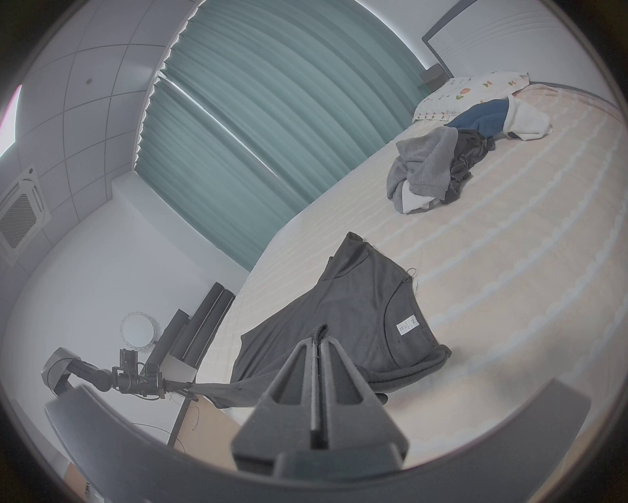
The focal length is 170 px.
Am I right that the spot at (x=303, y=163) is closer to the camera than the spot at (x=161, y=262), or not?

yep

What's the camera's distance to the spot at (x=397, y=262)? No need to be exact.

~32 centimeters

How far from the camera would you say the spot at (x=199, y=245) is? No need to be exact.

~228 centimeters

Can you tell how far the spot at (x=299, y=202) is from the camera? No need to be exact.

~179 centimeters

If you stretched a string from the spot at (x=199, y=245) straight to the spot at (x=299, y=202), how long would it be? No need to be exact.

~171 centimeters

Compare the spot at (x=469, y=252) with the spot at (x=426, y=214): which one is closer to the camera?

the spot at (x=469, y=252)

